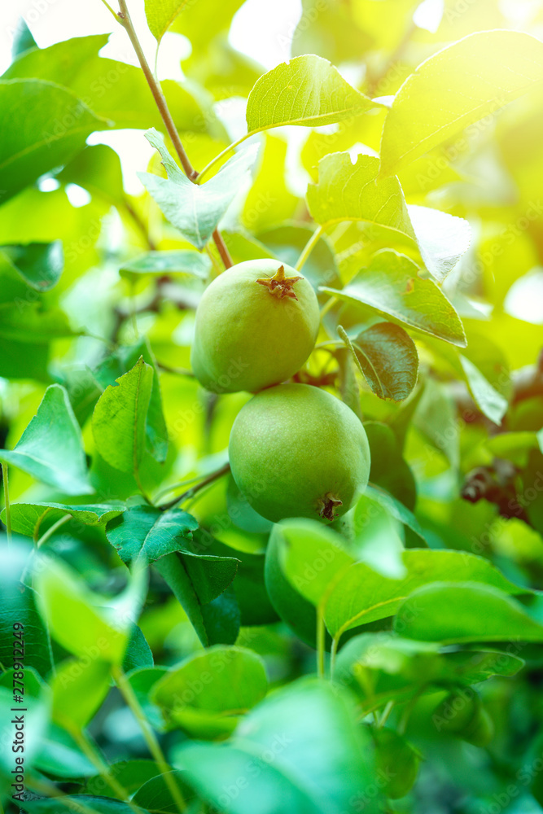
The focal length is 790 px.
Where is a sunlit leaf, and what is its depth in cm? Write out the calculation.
Location: (404, 296)
Edges: (360, 273), (464, 334)
Size in the image = √((464 − 360)² + (334 − 273)²) = 121 px
Physical size ≈ 4.4 cm
Depth = focal length × physical size / size in the image = 790 × 4.4 / 121 = 28.7 cm
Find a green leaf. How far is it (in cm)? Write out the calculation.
Location: (396, 591)
Edges: (325, 607), (489, 563)
Size in the image = √((489 − 325)² + (607 − 563)²) = 170 px
Physical size ≈ 4.8 cm
Depth = focal length × physical size / size in the image = 790 × 4.8 / 170 = 22.3 cm
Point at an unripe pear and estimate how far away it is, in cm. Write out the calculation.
Location: (299, 452)
Edges: (238, 413), (357, 492)
Size in the image = √((357 − 238)² + (492 − 413)²) = 143 px
Physical size ≈ 4.8 cm
Depth = focal length × physical size / size in the image = 790 × 4.8 / 143 = 26.5 cm
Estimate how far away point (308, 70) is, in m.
0.269
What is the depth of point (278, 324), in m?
0.271
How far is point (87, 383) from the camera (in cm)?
36.0
